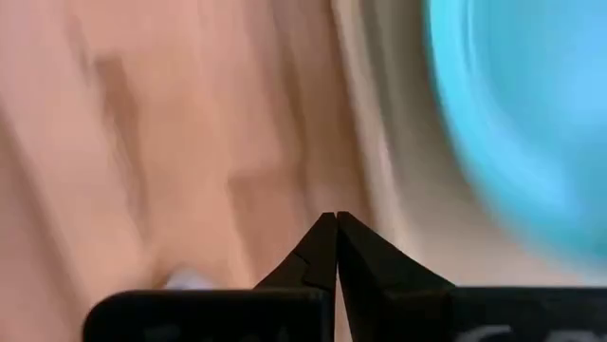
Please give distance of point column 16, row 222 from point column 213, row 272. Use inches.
About 4.1in apart.
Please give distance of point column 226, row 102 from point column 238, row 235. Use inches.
About 2.7in apart.
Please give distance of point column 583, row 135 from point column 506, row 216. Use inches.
About 2.1in apart.
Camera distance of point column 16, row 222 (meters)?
Roughly 0.156m from the viewpoint.
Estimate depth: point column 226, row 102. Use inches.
5.7in.
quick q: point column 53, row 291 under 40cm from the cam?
yep
